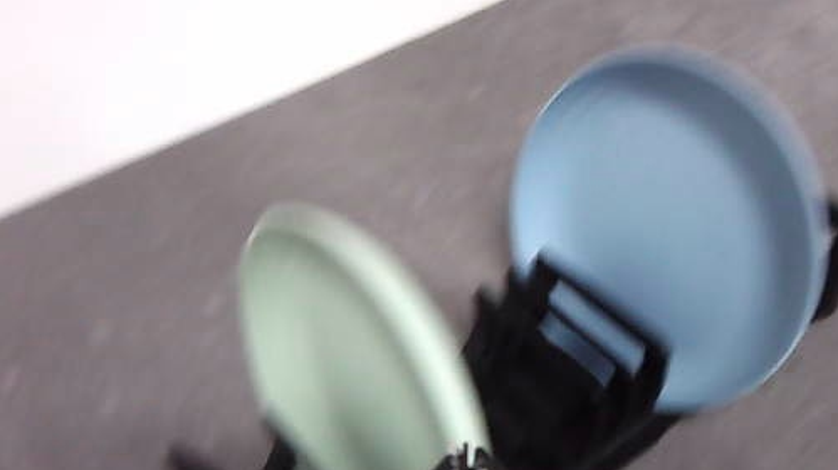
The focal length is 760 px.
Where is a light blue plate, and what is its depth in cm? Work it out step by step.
Position in the image: (669, 183)
Edges: (556, 96), (799, 336)
Apparent span = sqrt((799 - 556)**2 + (336 - 96)**2) = 342 px
Physical span ~ 18.9 cm
Depth = focal length * physical span / apparent span = 760 * 18.9 / 342 = 42.0 cm
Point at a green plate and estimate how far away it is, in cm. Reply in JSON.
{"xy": [360, 376], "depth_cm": 38.0}
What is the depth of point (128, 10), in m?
0.623
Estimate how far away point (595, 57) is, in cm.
72.8
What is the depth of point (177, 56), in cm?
66.7
